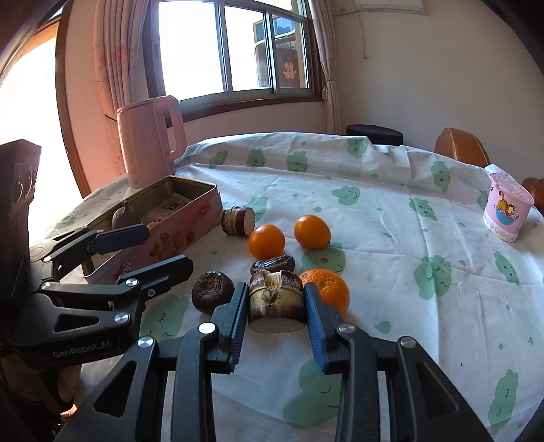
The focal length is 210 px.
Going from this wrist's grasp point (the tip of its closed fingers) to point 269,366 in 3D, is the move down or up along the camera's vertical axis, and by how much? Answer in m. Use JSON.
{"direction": "down", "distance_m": 0.055}

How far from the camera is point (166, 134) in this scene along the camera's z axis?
0.420m

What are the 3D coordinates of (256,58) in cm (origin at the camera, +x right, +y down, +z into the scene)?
(-15.6, -149.1, 130.5)

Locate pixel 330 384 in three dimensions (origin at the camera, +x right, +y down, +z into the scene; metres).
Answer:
(0.037, 0.099, 0.108)

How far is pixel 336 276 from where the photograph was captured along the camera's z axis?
145 millimetres

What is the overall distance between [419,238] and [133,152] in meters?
0.578

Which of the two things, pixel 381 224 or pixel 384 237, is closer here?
pixel 384 237

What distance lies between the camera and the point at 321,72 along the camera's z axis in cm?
172.3

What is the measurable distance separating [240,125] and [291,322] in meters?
1.564

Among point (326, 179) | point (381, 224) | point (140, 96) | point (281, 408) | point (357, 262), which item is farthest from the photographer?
point (140, 96)

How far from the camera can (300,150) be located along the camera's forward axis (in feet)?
1.271

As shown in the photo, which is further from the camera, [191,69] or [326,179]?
[191,69]

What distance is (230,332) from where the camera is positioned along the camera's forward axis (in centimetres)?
7.5

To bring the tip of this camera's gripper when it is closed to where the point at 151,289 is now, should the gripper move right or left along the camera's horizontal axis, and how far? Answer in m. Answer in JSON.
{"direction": "left", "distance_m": 0.070}

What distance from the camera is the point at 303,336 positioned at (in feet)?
0.461

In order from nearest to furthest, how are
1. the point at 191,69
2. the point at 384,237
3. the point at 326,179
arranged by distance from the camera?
the point at 384,237 < the point at 326,179 < the point at 191,69

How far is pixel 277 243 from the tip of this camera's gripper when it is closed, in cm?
7.2

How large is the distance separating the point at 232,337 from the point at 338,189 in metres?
0.297

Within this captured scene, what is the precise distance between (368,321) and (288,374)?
74mm

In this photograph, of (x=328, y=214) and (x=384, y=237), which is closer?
(x=384, y=237)

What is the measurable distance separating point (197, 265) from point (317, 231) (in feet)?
0.427

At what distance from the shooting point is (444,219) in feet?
0.765

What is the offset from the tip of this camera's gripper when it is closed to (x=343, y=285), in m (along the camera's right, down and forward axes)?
(0.048, 0.000, 0.009)

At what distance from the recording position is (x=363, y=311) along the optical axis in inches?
5.88

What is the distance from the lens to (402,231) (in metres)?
0.220

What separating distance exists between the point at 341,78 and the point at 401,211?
248.6 centimetres

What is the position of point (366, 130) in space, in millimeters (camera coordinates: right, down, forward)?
(874, -996, 1679)
